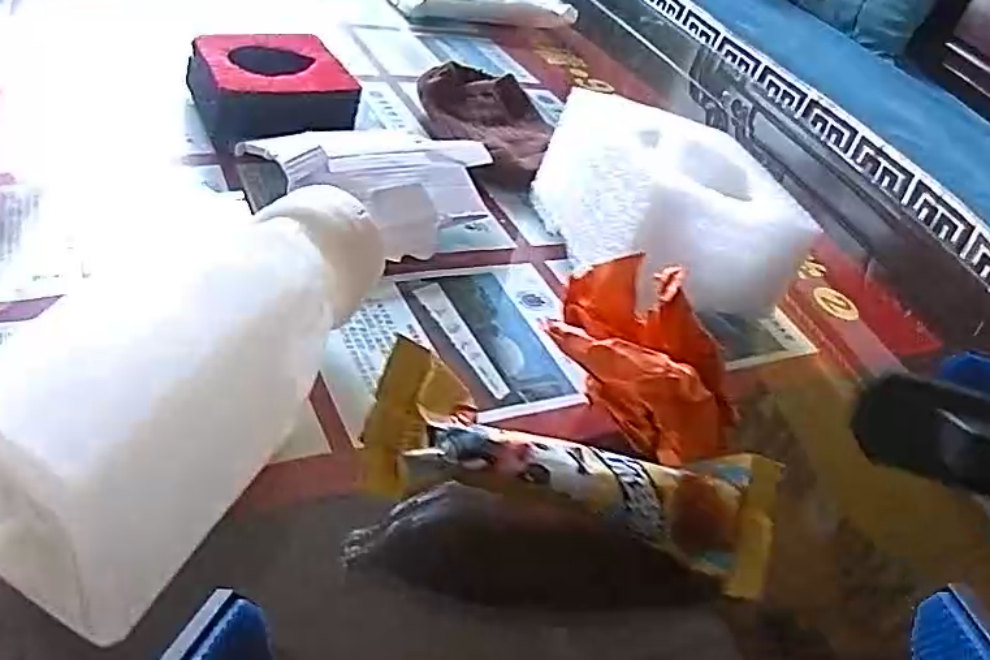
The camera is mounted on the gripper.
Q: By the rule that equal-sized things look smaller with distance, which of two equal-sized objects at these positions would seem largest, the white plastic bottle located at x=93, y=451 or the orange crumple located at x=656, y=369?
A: the white plastic bottle
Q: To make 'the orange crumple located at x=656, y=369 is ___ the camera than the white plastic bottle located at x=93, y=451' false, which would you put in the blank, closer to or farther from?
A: closer to
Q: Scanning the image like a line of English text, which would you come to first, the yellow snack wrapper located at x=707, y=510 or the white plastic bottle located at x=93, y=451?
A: the white plastic bottle
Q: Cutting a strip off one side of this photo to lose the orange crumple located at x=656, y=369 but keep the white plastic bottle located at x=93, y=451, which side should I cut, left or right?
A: right
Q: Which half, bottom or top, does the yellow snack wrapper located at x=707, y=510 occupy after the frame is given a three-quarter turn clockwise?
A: top
